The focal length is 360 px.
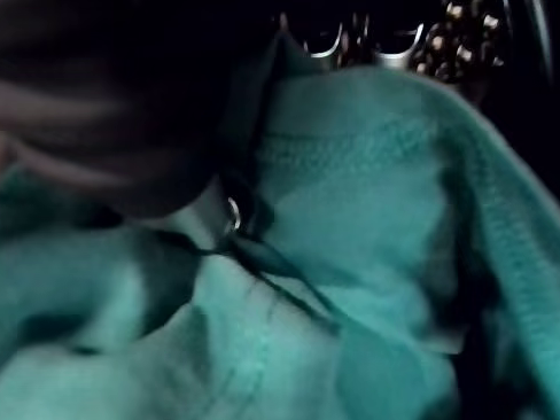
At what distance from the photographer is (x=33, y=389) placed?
8.5 centimetres

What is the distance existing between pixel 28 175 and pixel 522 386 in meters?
0.137

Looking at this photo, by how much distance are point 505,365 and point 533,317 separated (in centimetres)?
1.9

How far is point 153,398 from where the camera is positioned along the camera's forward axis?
3.18 inches

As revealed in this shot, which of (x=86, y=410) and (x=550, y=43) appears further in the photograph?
(x=550, y=43)

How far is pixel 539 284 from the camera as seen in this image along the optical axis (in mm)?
75

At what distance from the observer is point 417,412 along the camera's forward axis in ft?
0.299

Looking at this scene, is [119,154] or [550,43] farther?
[550,43]

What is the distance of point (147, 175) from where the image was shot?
0.077m

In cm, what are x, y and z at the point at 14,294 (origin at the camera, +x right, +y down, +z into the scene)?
(-6.7, 2.1, 9.6)

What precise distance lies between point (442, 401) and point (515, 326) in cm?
2.9

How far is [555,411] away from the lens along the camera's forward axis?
0.075 meters

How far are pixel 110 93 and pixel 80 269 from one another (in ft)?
0.175

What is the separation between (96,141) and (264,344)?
0.182ft

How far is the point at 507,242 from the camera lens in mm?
77

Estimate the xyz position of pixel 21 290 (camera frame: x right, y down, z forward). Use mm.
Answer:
(-65, 20, 96)

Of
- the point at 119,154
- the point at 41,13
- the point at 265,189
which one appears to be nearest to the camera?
the point at 41,13

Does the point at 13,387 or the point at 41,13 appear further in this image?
the point at 13,387

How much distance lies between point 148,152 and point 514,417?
10.9cm

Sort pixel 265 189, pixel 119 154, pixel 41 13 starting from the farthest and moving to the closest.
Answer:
pixel 265 189 > pixel 119 154 > pixel 41 13

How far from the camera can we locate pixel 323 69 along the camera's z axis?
0.098 m

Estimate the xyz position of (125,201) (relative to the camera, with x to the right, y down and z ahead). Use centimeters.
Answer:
(-3.3, -0.2, 8.0)

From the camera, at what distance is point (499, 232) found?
0.078 metres
